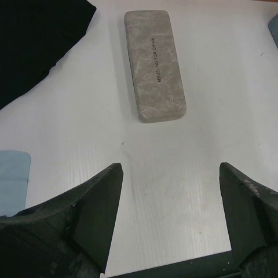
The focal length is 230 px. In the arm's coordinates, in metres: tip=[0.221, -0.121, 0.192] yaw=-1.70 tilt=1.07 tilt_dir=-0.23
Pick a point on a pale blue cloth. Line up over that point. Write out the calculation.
Pale blue cloth: pixel (5, 179)
Spot straight below the gripper: (147, 174)
Offset right in the image ≈ -0.183 m
Offset up in the image ≈ -0.007 m
Image right, in the arm's axes = (cos(yaw), sin(yaw)) = (cos(-1.70), sin(-1.70)) = (-0.129, -0.992)
Image up, in the arm's axes = (-sin(yaw), cos(yaw)) = (0.992, -0.129)
Move = offset right × image right + offset up × image up = -0.183 × (-0.129, -0.992) + (-0.007) × (0.992, -0.129) = (0.017, 0.182) m
Goal = tip + move = (0.221, -0.121) + (0.017, 0.182) = (0.238, 0.061) m
Distance to move = √(0.017² + 0.182²) = 0.183 m
Already lined up (within 0.02 m)? 0.183 ≥ 0.02, so no
